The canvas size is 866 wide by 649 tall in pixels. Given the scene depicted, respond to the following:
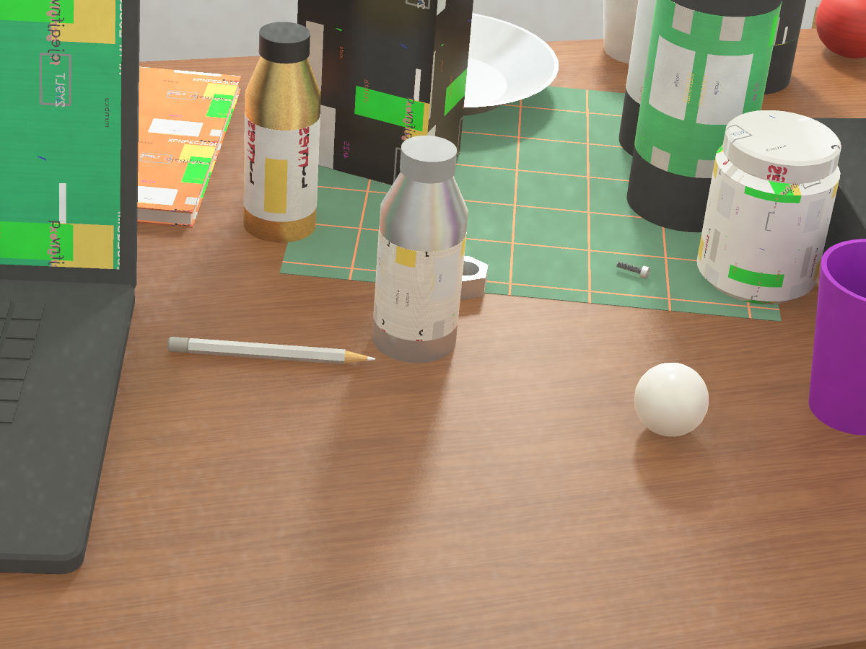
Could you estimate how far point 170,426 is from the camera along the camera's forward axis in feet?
3.05

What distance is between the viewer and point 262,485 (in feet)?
2.93

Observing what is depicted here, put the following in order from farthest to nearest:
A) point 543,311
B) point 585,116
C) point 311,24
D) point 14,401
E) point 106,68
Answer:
point 585,116, point 311,24, point 543,311, point 106,68, point 14,401

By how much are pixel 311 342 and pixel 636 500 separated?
0.707 feet

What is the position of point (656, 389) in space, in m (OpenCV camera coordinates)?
(0.118, 0.034, 0.931)

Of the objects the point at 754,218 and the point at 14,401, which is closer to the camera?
the point at 14,401

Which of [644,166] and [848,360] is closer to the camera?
[848,360]

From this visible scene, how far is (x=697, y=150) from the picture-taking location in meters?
1.10

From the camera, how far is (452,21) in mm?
1114

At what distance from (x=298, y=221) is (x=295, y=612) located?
33.4cm

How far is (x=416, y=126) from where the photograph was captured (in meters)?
1.13

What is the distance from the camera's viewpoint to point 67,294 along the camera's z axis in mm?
1005

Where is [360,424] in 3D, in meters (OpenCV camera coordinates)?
(-0.039, 0.053, 0.942)

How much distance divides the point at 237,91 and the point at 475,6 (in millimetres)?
535

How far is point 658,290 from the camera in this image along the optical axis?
107.5cm

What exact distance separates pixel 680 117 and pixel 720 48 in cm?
5.2

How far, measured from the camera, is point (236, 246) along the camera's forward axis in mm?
1084
